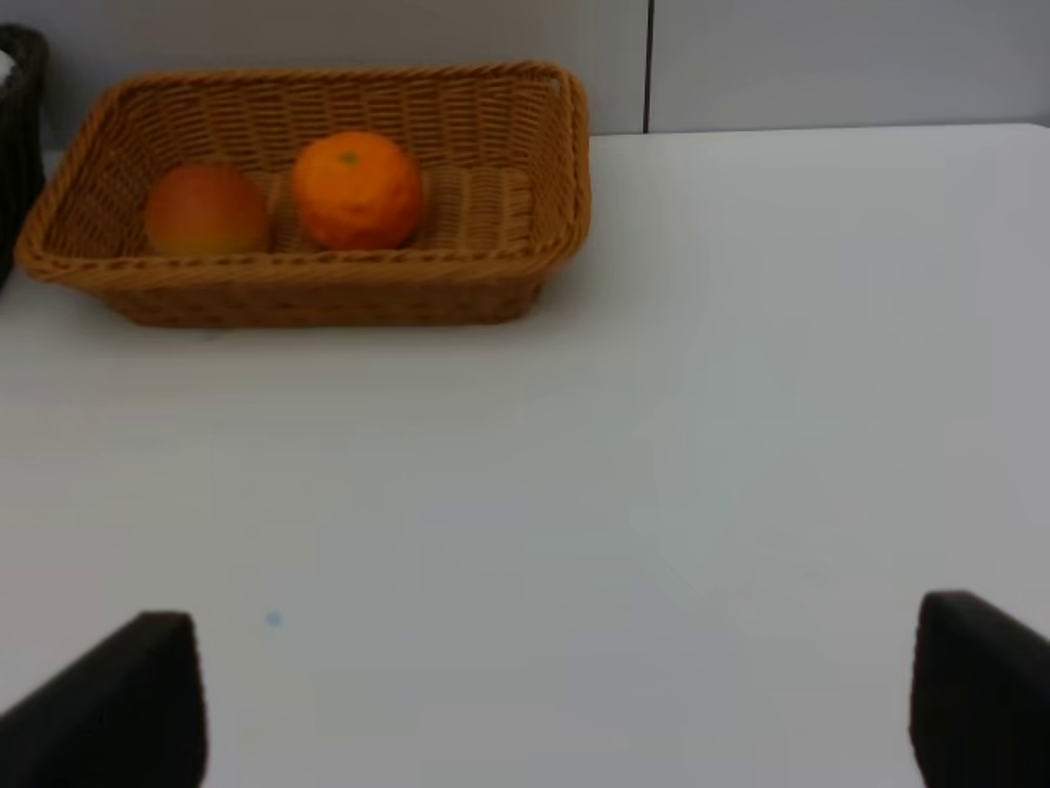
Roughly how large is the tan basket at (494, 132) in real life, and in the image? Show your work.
Actual size ~ 30.4 cm
Opposite edges: (35, 206), (589, 190)
Size in the image = sqrt((589 - 35)**2 + (206 - 190)**2) = 554 px
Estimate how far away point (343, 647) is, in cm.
42.4
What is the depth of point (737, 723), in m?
0.395
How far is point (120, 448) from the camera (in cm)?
50.7
